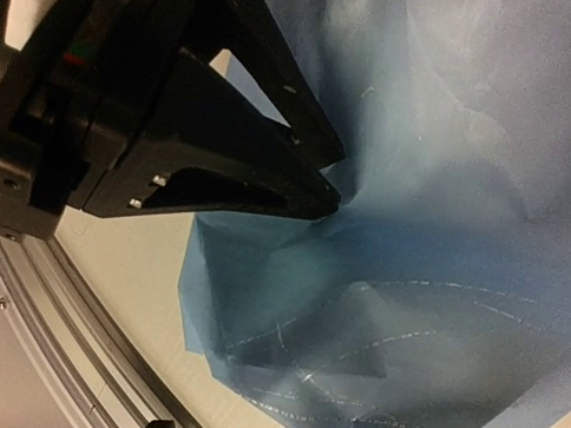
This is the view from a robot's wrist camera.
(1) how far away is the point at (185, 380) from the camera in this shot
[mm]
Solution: 204 mm
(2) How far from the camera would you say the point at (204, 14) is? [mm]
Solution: 102 mm
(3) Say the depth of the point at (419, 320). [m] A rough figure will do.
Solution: 0.13 m
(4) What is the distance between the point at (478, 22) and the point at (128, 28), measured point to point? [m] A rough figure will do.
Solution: 0.10 m
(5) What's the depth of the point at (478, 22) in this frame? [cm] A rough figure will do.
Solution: 11 cm
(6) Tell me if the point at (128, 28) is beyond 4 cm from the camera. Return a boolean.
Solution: true
